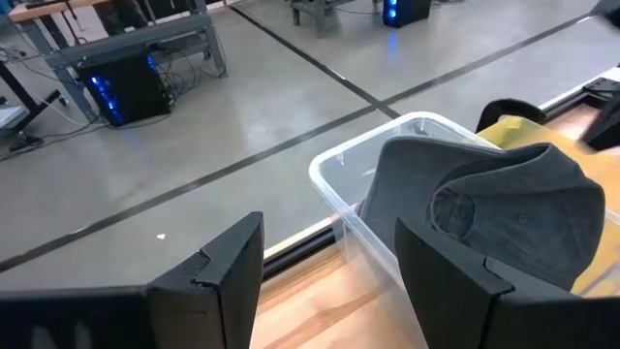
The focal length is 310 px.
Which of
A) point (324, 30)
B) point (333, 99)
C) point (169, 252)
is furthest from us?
point (324, 30)

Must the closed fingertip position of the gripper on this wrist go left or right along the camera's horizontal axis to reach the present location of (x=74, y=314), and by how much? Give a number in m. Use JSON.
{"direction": "left", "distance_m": 0.036}

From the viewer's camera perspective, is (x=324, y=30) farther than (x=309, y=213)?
Yes

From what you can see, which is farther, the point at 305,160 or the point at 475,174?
the point at 305,160

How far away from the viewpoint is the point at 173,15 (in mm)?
2699

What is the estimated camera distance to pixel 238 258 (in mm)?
75

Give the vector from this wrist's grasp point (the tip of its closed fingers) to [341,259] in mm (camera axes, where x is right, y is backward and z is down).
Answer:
(31, -326, 94)

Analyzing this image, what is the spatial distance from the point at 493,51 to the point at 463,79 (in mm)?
607

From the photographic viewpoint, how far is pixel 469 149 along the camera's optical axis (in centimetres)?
32.5

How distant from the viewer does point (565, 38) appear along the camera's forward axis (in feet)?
9.528

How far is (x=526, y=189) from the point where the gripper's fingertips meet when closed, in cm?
25.2

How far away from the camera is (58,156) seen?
2.356m

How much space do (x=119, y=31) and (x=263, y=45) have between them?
147.3 cm

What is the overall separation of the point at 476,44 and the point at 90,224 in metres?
3.478

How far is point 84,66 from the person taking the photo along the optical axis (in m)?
2.296

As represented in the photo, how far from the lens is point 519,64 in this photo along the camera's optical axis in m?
2.637

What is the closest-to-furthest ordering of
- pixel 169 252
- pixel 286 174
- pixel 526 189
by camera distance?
pixel 526 189
pixel 169 252
pixel 286 174

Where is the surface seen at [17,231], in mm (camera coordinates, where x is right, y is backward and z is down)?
(-1740, -1834, 316)

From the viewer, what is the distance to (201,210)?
1778 mm

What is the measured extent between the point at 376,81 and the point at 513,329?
2.790m

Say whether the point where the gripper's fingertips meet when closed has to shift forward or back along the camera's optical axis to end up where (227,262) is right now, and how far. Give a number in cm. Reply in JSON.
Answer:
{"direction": "back", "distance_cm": 3.9}

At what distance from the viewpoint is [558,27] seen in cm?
305.8

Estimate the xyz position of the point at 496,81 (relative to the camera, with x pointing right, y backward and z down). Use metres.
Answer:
(1.463, -2.467, -0.760)

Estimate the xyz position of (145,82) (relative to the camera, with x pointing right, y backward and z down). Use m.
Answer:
(-1.326, -2.480, -0.756)

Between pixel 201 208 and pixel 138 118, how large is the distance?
4.451ft

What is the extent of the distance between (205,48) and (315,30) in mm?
1411

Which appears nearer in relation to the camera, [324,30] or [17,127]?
[17,127]
